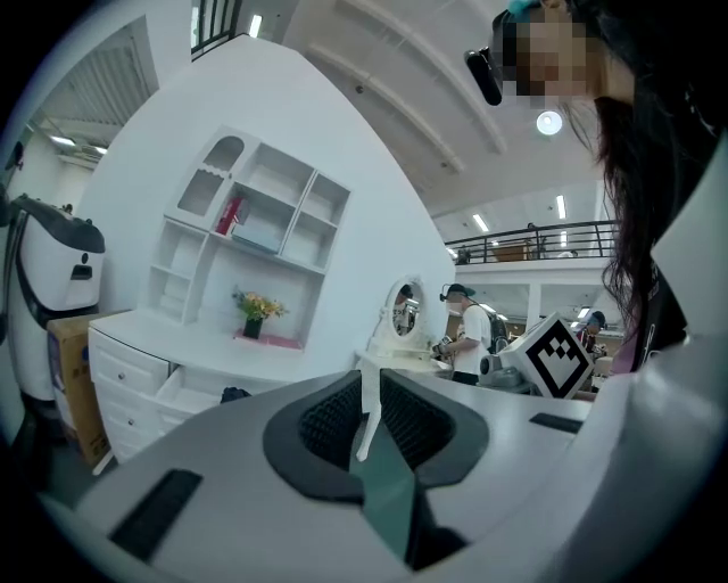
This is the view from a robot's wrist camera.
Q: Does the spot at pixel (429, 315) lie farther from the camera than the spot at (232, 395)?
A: yes
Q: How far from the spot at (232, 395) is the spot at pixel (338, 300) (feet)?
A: approximately 3.2 ft
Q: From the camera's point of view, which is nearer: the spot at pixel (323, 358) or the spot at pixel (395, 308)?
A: the spot at pixel (323, 358)
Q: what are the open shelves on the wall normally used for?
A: they're used for storing and displaying things like books and decorations.
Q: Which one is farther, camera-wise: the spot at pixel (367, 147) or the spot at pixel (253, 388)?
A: the spot at pixel (367, 147)
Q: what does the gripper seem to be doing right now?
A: holding a thin white object
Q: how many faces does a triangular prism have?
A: five faces
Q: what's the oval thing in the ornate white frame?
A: it's a mirror on a white vanity table.
